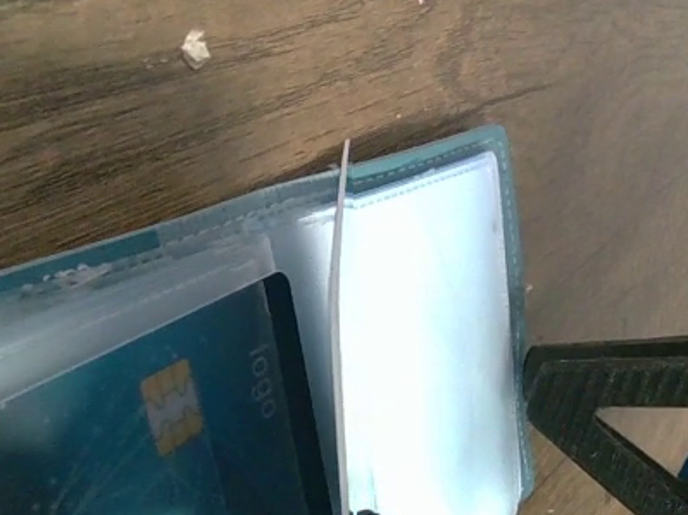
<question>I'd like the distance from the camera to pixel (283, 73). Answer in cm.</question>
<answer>I'd estimate 12.2 centimetres.</answer>
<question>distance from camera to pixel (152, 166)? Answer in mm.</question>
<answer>The camera is 104 millimetres from pixel (152, 166).</answer>
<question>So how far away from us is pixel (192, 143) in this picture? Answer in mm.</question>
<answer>It's roughly 109 millimetres from the lens.</answer>
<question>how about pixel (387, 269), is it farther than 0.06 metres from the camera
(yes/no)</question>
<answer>Yes</answer>
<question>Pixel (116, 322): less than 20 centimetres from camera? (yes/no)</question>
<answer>Yes</answer>
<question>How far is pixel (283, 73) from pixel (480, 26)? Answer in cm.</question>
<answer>Just about 6.7 centimetres.</answer>
